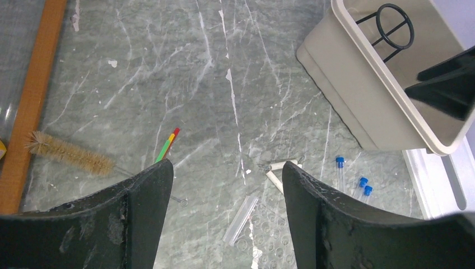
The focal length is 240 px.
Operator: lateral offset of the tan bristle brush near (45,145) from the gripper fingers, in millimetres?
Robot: left 221
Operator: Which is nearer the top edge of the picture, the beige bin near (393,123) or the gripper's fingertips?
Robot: the beige bin near (393,123)
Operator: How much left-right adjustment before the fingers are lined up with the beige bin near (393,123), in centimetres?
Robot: right 25.3
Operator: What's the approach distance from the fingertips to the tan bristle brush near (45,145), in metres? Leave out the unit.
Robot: 0.086
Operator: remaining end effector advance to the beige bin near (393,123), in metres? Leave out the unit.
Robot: 0.177
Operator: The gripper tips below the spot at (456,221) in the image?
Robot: no
